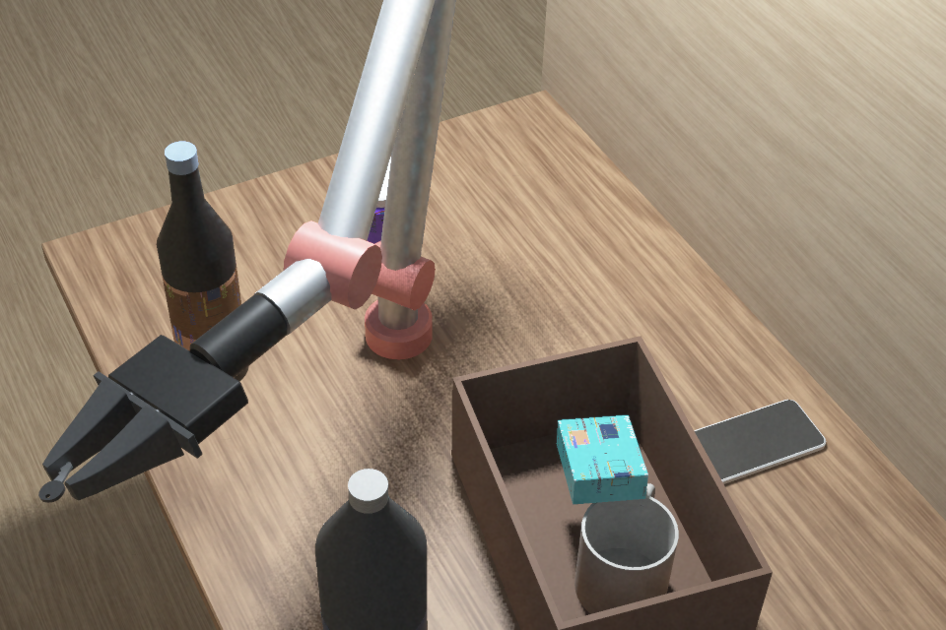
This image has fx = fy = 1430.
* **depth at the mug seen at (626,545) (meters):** 1.40
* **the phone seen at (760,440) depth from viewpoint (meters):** 1.50
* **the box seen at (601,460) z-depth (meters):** 1.33
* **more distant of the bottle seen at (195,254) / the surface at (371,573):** bottle seen at (195,254)
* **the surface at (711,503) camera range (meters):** 1.34
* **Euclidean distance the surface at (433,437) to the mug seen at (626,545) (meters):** 0.24
